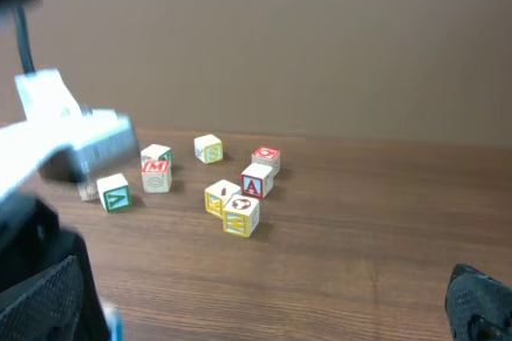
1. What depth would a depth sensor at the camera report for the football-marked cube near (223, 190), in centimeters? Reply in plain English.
Depth: 42.9 centimetres.
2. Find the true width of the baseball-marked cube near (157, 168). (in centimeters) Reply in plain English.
3.6 centimetres wide.
